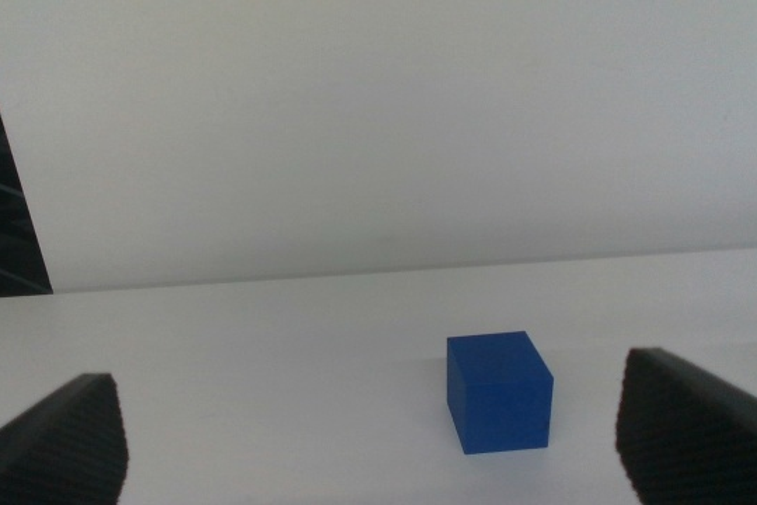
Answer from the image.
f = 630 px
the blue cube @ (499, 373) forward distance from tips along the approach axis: 20.9 cm.
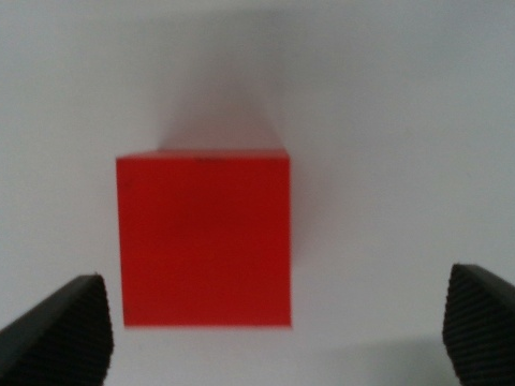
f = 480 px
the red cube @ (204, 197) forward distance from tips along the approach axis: 2.2 cm.
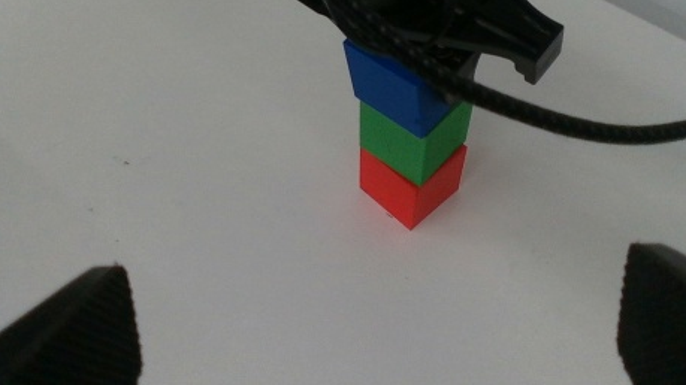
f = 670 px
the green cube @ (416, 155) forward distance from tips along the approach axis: 26.4 cm.
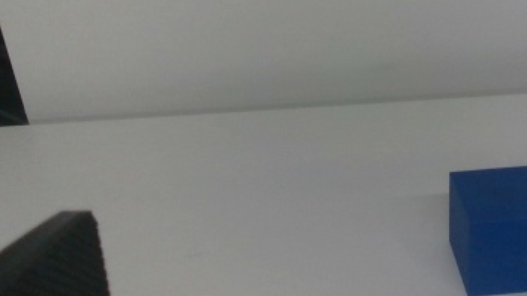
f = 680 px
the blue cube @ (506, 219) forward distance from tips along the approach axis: 20.1 cm.
